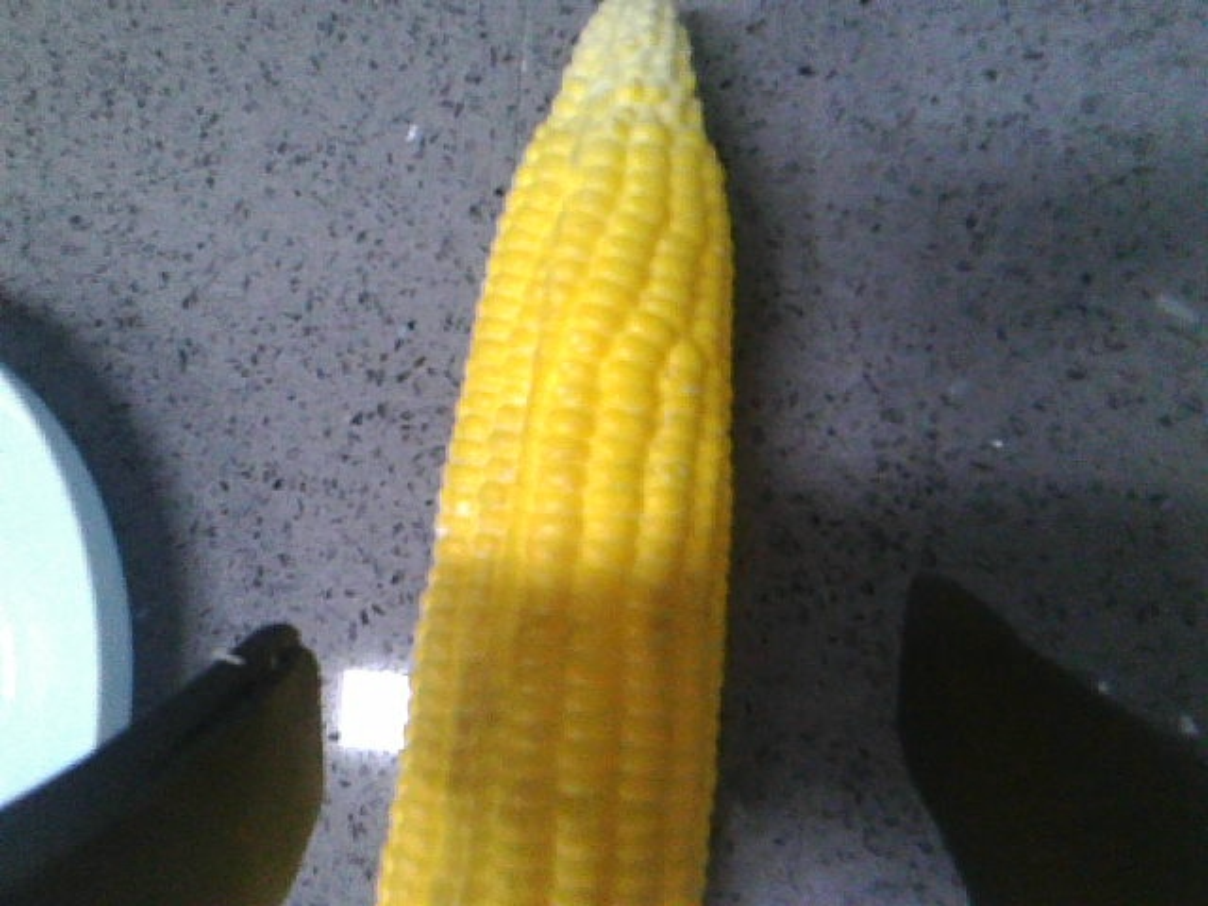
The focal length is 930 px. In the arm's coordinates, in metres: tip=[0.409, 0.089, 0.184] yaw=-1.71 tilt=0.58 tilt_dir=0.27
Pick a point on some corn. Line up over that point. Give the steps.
Corn: pixel (559, 755)
Spot straight below the gripper: (657, 671)
Offset right in the image ≈ -0.014 m
Offset up in the image ≈ -0.011 m
Image right, in the arm's axes = (cos(yaw), sin(yaw)) = (cos(-1.71), sin(-1.71)) = (-0.139, -0.990)
Image up, in the arm's axes = (-sin(yaw), cos(yaw)) = (0.990, -0.139)
Move = offset right * image right + offset up * image up = -0.014 * (-0.139, -0.990) + (-0.011) * (0.990, -0.139) = (-0.009, 0.015) m
Goal = tip + move = (0.409, 0.089) + (-0.009, 0.015) = (0.400, 0.104) m
Distance to move = sqrt((-0.009)^2 + 0.015^2) = 0.017 m
Lined up to begin with (within 0.02 m)? 0.017 < 0.02, so yes
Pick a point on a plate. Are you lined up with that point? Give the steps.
Plate: pixel (65, 608)
Spot straight below the gripper: (657, 671)
Offset right in the image ≈ -0.128 m
Offset up in the image ≈ 0.011 m
Image right, in the arm's axes = (cos(yaw), sin(yaw)) = (cos(-1.71), sin(-1.71)) = (-0.139, -0.990)
Image up, in the arm's axes = (-sin(yaw), cos(yaw)) = (0.990, -0.139)
Move = offset right * image right + offset up * image up = -0.128 * (-0.139, -0.990) + 0.011 * (0.990, -0.139) = (0.029, 0.125) m
Goal = tip + move = (0.409, 0.089) + (0.029, 0.125) = (0.438, 0.214) m
Distance to move = sqrt(0.029^2 + 0.125^2) = 0.128 m
Lined up (within 0.02 m)? 0.128 >= 0.02, so no
